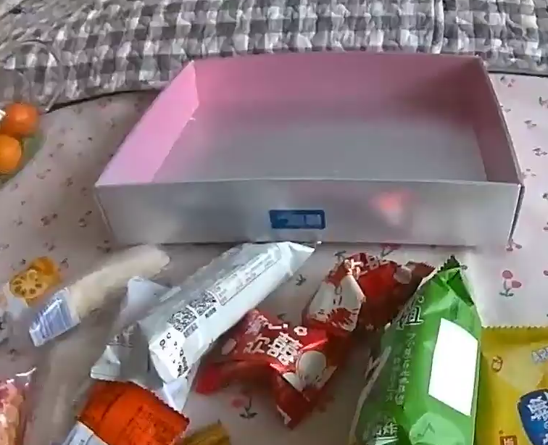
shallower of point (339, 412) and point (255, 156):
Point (339, 412).
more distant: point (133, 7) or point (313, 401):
Point (133, 7).
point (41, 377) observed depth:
27.6 cm.
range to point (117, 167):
34.8 cm.
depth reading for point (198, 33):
49.9 cm.
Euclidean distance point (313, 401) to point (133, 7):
46.6 cm.
